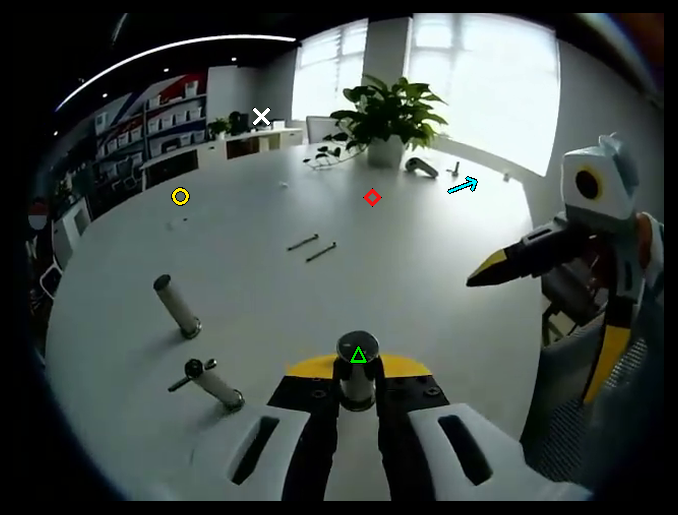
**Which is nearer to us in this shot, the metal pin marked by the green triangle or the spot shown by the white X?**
the metal pin marked by the green triangle

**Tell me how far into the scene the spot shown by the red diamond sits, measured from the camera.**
18 inches

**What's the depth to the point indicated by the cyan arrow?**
31 inches

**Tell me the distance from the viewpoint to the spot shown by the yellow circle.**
17 inches

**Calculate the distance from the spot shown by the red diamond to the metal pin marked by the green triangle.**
16 inches

